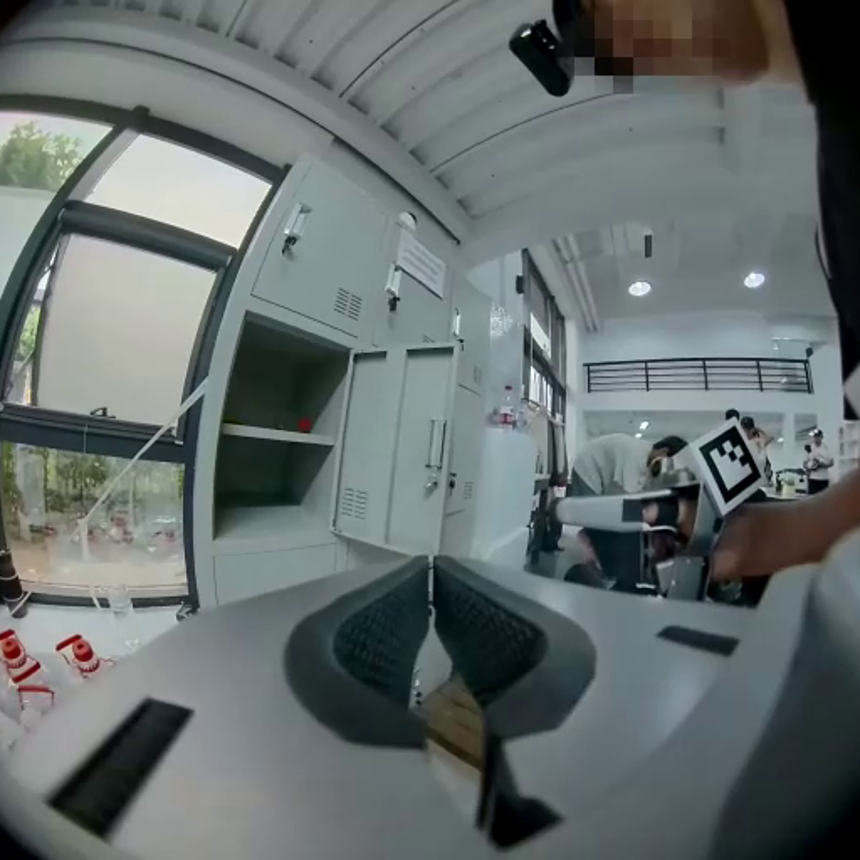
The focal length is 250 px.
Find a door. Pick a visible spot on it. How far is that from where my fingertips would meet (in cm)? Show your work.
Where the fingertips would meet: at (444, 547), depth ≈ 11.0 cm
Door: at (407, 444), depth ≈ 49.5 cm
Ahead = object depth − fingertip depth = 49.5 − 11.0 = 38.5 cm
Right of the fingertips ≈ -4.6 cm
Down from the fingertips ≈ -2.8 cm
Total distance = √(ahead² + right² + down²) = √(38.5² + (-4.6)² + (-2.8)²) = 38.9 cm
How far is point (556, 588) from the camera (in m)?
0.074
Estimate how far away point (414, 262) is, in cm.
69.2
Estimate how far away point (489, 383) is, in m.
1.067
